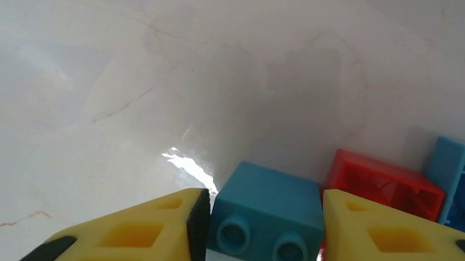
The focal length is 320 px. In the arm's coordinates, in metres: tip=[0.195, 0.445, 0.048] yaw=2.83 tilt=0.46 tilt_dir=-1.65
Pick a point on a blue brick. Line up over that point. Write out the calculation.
Blue brick: at (267, 224)
Spot straight below the gripper: (264, 205)
Offset right in the picture ≈ 0.002 m
Offset up in the picture ≈ 0.001 m
Picture right, in the arm's axes = (cos(yaw), sin(yaw)) = (cos(2.83), sin(2.83)) = (-0.952, 0.307)
Picture up, in the arm's axes = (-sin(yaw), cos(yaw)) = (-0.307, -0.952)
Move = offset right * picture right + offset up * picture up = 0.002 * (-0.952, 0.307) + 0.001 * (-0.307, -0.952) = (-0.002, 0.000) m
Goal = tip + move = (0.195, 0.445) + (-0.002, 0.000) = (0.193, 0.445) m
Length of the move = sqrt((-0.002)^2 + 0.000^2) = 0.002 m
Already lined up (within 0.02 m)? 0.002 < 0.02, so yes
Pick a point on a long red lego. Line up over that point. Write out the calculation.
Long red lego: at (397, 188)
Spot straight below the gripper: (264, 205)
Offset right in the picture ≈ 0.042 m
Offset up in the picture ≈ 0.002 m
Picture right, in the arm's axes = (cos(yaw), sin(yaw)) = (cos(2.83), sin(2.83)) = (-0.952, 0.307)
Picture up, in the arm's axes = (-sin(yaw), cos(yaw)) = (-0.307, -0.952)
Move = offset right * picture right + offset up * picture up = 0.042 * (-0.952, 0.307) + 0.002 * (-0.307, -0.952) = (-0.041, 0.011) m
Goal = tip + move = (0.195, 0.445) + (-0.041, 0.011) = (0.154, 0.456) m
Length of the move = sqrt((-0.041)^2 + 0.011^2) = 0.042 m
Already lined up (within 0.02 m)? 0.042 >= 0.02, so no
